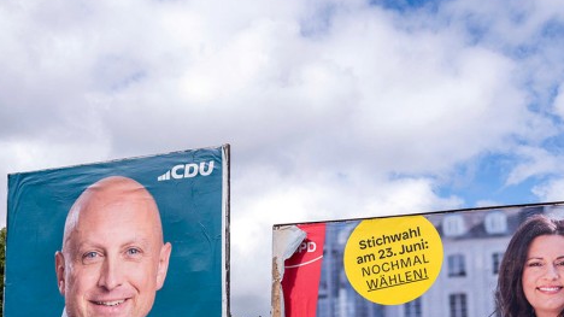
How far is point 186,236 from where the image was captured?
7.44m

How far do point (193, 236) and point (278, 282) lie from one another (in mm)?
1084

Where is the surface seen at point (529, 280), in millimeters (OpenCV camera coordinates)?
(2049, 1007, 5762)

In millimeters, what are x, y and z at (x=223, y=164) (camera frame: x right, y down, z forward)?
(-565, 71, 7358)

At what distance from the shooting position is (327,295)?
6.58 metres

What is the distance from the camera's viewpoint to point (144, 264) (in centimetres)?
764

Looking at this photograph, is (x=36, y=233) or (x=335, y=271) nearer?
(x=335, y=271)

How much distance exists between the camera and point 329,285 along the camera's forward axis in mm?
6596

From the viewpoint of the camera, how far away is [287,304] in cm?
676

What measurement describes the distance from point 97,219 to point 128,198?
1.47 feet

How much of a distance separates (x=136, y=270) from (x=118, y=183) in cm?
97

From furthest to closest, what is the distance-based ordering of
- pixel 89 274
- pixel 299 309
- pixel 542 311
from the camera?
pixel 89 274 > pixel 299 309 > pixel 542 311

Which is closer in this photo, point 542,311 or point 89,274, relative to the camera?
point 542,311

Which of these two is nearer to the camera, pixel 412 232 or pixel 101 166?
pixel 412 232

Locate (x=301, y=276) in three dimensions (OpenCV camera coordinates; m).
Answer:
(0.19, 1.11, 6.75)

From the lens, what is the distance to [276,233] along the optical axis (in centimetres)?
703

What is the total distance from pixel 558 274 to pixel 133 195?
4.43 metres

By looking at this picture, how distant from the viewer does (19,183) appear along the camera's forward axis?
8653 mm

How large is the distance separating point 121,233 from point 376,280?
2.93 meters

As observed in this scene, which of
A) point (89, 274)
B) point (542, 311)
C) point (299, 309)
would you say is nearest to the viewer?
point (542, 311)

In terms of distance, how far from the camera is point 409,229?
637 centimetres

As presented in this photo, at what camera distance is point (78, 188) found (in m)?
8.24

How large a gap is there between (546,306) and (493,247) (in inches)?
26.3
